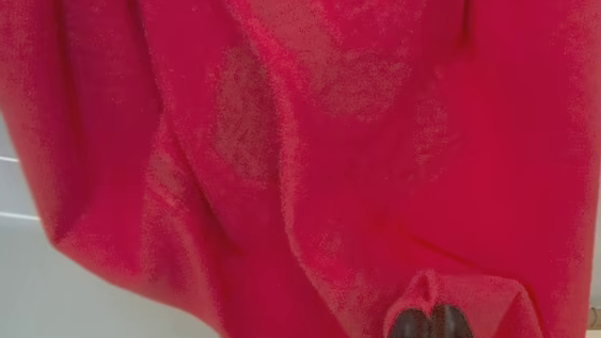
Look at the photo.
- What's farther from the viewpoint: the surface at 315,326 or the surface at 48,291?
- It's the surface at 48,291.
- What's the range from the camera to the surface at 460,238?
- I'd estimate 0.128 m.
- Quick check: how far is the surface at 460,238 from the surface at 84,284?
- ~0.144 m
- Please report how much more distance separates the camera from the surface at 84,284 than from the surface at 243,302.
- 0.069 m.
